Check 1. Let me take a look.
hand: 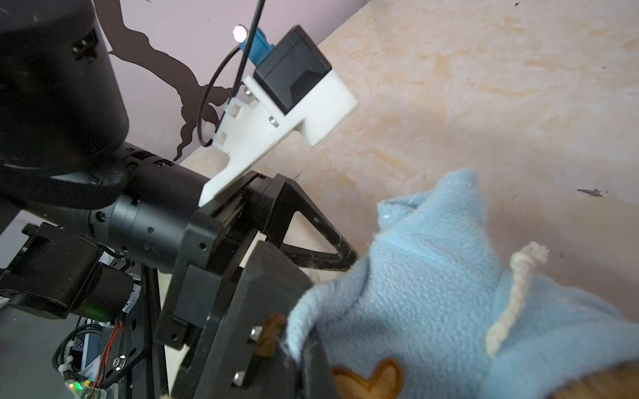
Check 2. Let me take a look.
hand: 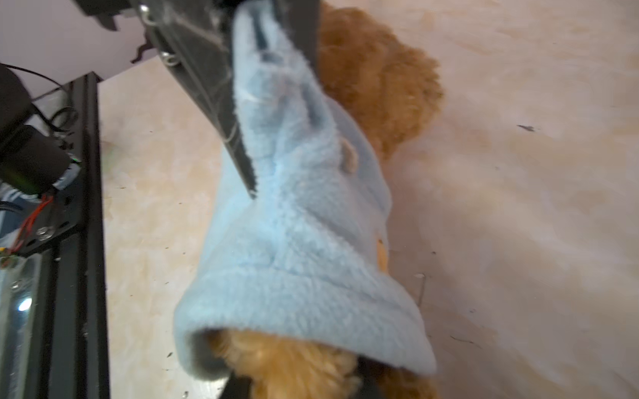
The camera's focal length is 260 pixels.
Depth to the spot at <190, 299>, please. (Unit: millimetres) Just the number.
65
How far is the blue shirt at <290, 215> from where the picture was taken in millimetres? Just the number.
63
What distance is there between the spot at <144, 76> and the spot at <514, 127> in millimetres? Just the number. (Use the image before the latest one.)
622
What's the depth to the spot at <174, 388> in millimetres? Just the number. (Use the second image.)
179
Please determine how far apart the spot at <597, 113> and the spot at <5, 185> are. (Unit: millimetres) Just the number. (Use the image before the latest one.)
427
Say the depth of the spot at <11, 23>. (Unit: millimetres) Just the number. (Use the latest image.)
390
